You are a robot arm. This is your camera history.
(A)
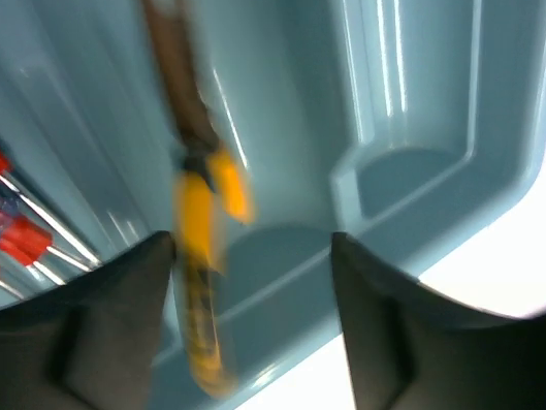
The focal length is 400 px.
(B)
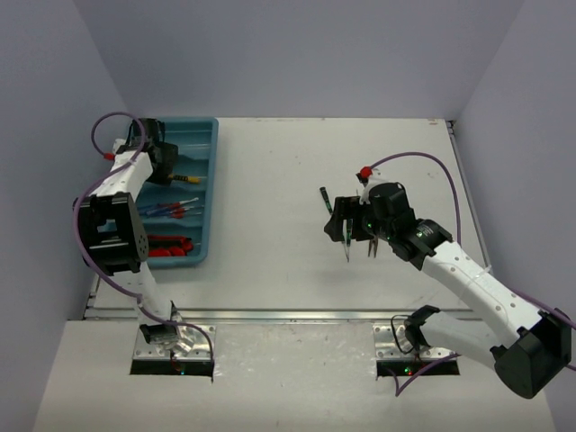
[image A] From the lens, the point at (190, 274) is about 14 centimeters away.
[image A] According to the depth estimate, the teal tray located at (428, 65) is 26 centimeters from the camera.
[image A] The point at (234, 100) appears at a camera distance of 22 centimeters.
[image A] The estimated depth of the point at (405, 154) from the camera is 30 centimeters.
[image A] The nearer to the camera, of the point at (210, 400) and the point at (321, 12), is the point at (321, 12).
